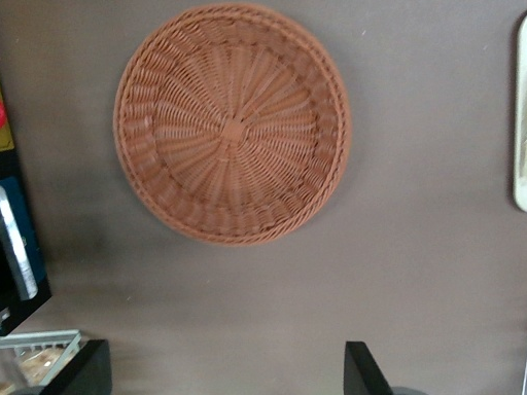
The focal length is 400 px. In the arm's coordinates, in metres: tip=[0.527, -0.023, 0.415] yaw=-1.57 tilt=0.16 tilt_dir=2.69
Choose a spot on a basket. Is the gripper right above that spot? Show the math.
Basket: at (233, 120)
Going straight down, the gripper lands at: (270, 167)
Error right in the image ~ -0.049 m
Error up in the image ~ 0.062 m
Image right, in the arm's axes = (cos(yaw), sin(yaw)) = (cos(-1.57), sin(-1.57)) = (0.001, -1.000)
Image up, in the arm's axes = (-sin(yaw), cos(yaw)) = (1.000, 0.001)
Move = error right * image right + error up * image up = -0.049 * (0.001, -1.000) + 0.062 * (1.000, 0.001) = (0.062, 0.049) m
New position = tip + move = (0.527, -0.023) + (0.062, 0.049) = (0.589, 0.026) m
Distance to move = sqrt(0.062**2 + 0.049**2) = 0.079 m
Lined up (within 0.02 m)? 0.079 >= 0.02, so no
